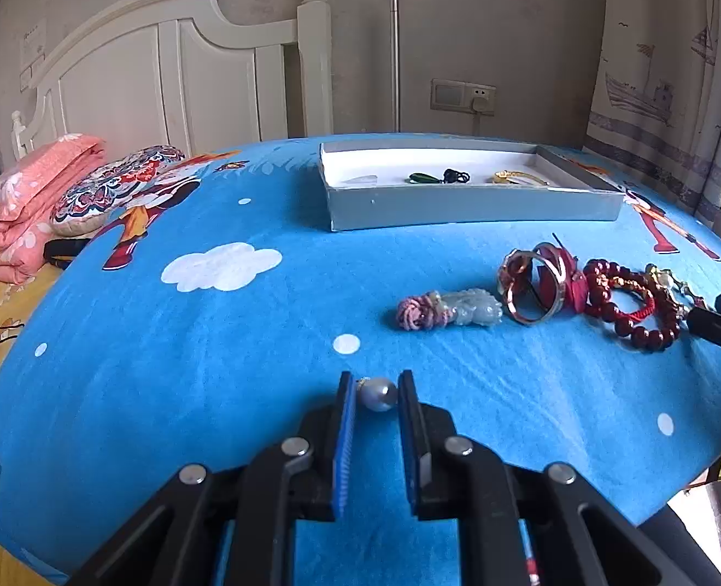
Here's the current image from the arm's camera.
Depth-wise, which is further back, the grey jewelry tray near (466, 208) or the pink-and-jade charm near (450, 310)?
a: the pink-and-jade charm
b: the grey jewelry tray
b: the grey jewelry tray
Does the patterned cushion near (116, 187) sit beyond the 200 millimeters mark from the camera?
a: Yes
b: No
a: Yes
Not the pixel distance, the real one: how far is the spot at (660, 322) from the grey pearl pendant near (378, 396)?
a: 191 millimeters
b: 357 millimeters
a: 191 millimeters
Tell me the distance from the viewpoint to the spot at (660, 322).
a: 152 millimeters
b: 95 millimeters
a: 152 millimeters
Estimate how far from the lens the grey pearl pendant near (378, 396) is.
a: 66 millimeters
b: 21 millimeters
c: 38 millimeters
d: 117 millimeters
d: 117 millimeters
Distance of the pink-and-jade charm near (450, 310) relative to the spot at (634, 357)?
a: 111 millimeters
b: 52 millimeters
a: 111 millimeters
